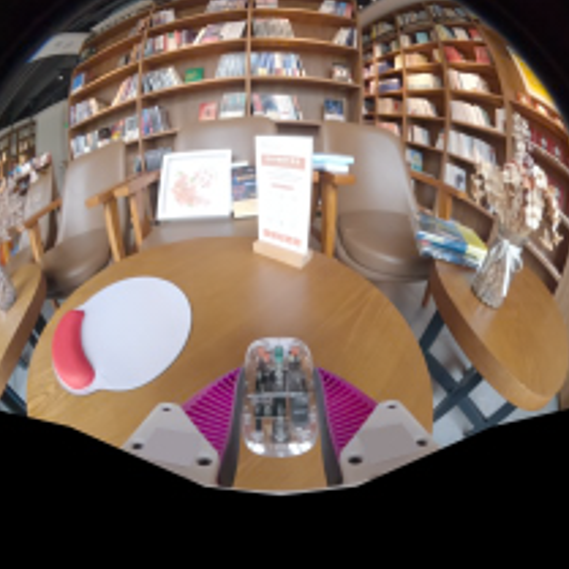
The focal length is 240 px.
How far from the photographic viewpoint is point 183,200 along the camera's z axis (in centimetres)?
85.2

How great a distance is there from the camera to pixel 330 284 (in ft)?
1.270

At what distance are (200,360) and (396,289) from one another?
4.339 feet

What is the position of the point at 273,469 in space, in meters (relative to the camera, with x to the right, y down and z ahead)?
(-0.009, 0.167, 0.165)

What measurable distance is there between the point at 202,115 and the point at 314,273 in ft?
6.496

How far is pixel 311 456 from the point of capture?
177 millimetres

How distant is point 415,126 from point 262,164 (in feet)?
9.383

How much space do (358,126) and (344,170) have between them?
1.571 ft

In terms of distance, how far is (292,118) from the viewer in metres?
1.510

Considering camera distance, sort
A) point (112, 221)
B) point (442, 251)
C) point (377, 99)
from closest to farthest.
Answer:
point (442, 251) < point (112, 221) < point (377, 99)

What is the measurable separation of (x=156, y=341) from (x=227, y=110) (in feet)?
5.968

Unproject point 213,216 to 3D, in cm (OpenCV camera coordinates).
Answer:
(-27.4, -26.3, 87.0)

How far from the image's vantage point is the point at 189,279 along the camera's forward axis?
1.268 feet

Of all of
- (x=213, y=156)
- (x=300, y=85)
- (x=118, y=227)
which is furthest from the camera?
(x=300, y=85)

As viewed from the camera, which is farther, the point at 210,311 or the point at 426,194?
the point at 426,194

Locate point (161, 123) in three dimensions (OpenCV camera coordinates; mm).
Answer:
(-993, -1302, 1404)

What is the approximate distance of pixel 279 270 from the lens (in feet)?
1.355

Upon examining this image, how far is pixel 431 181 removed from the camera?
942mm

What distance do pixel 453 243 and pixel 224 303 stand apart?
0.517 meters

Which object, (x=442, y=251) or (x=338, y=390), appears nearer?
(x=338, y=390)

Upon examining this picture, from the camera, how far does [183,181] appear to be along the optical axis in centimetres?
84.3

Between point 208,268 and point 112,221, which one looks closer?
point 208,268

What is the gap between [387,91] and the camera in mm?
2207
